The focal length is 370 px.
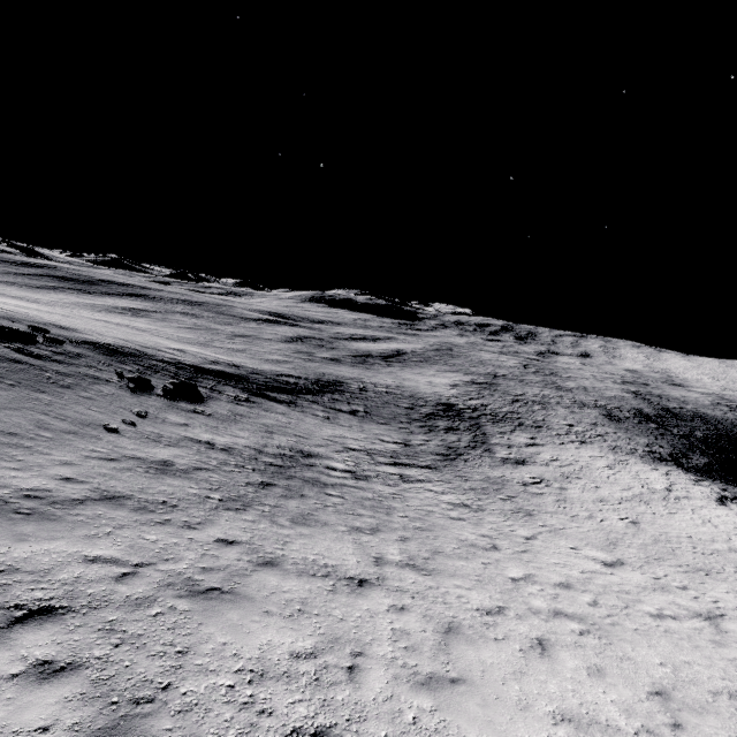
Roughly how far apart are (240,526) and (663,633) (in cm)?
1150

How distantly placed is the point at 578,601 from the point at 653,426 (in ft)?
161

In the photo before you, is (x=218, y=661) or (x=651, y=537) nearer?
(x=218, y=661)

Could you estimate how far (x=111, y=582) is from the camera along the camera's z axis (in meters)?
6.08

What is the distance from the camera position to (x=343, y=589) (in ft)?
26.8

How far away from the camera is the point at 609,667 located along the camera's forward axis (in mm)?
7766

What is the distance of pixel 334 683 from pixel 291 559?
3494 mm

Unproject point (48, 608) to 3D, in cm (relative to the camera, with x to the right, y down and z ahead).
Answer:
(-451, 339, 520)

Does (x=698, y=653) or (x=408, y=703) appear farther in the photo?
(x=698, y=653)

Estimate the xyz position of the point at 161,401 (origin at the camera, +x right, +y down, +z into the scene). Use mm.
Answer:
(-10640, 1689, 18969)

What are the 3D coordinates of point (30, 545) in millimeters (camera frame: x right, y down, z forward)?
(-5800, 3034, 6324)

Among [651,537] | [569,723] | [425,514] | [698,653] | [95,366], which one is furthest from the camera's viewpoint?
[95,366]

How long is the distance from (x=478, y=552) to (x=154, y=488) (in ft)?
34.3

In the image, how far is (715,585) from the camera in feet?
44.8

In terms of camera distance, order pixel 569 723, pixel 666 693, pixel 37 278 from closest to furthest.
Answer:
pixel 569 723 < pixel 666 693 < pixel 37 278

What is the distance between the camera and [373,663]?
6160mm

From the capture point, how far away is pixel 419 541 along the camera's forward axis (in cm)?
1239

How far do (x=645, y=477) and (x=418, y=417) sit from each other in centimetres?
1831

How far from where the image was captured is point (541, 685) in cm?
671

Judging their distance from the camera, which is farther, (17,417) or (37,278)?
(37,278)

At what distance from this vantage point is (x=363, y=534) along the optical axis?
11641 mm

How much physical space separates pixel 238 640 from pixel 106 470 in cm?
699

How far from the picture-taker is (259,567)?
7945mm
